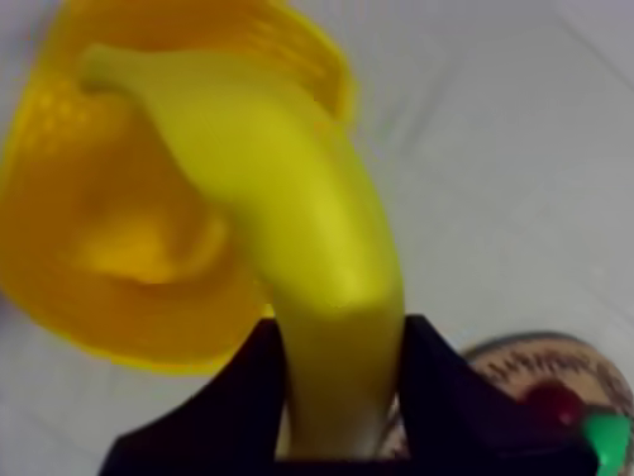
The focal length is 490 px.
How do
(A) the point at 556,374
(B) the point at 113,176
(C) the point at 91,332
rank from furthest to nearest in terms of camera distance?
(A) the point at 556,374 → (B) the point at 113,176 → (C) the point at 91,332

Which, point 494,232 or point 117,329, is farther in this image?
point 494,232

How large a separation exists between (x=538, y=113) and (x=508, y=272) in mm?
152

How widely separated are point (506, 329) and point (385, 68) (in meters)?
0.25

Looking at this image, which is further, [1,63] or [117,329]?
[1,63]

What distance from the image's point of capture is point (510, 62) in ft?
1.34

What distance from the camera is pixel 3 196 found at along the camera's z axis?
25.4 centimetres

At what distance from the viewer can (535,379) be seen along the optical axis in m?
0.40

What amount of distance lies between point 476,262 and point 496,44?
0.20 meters

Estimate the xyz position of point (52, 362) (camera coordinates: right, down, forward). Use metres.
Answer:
(-0.220, 0.103, 0.354)

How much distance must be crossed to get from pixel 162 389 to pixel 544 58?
0.45m

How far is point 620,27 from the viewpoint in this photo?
393mm

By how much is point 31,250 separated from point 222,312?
0.453 ft

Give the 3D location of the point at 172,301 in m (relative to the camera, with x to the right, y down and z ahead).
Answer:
(-0.104, 0.046, 0.339)

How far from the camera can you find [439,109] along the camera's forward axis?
39.9cm

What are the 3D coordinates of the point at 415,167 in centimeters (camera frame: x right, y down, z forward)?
(8.1, -5.8, 39.7)

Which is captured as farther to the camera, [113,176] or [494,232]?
[494,232]

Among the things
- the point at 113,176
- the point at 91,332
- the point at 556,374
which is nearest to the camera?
the point at 91,332

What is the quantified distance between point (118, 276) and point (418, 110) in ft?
0.90

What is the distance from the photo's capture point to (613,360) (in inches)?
16.57

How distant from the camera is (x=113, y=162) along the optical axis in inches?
13.37

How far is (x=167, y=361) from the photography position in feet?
0.86

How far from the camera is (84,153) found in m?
0.32
